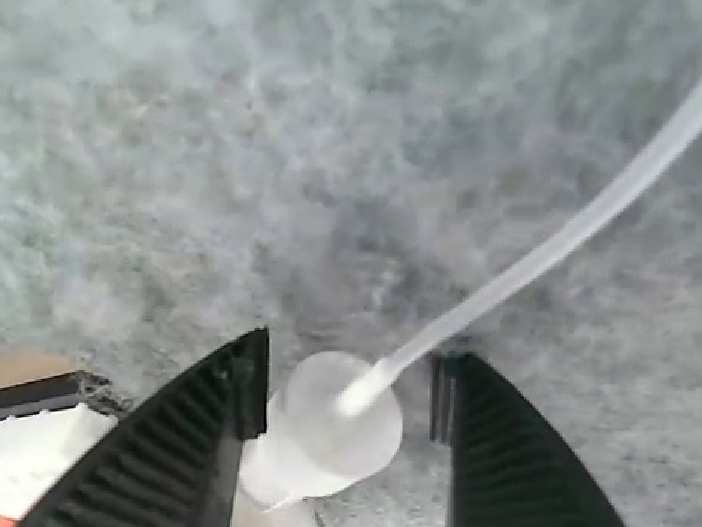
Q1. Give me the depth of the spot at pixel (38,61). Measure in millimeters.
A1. 93 millimeters

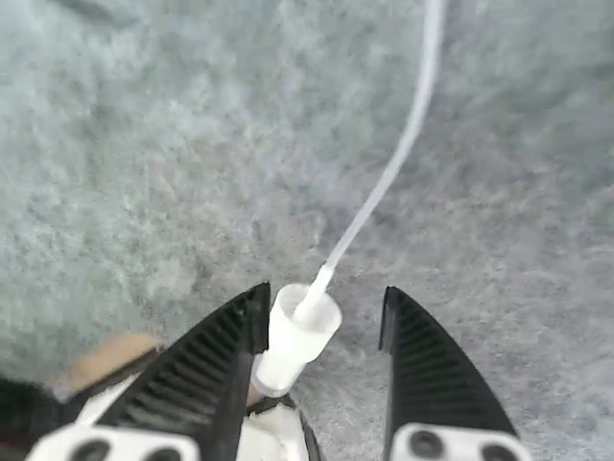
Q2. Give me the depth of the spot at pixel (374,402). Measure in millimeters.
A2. 183 millimeters

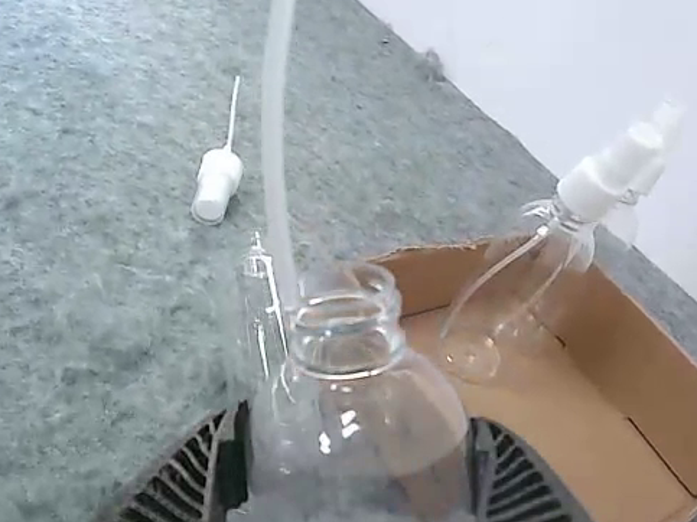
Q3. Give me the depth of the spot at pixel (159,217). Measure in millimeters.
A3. 339 millimeters

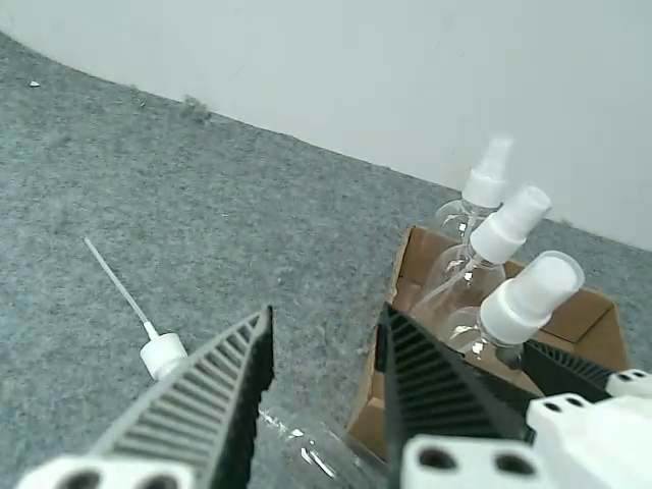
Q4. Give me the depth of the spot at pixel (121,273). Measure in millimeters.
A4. 310 millimeters

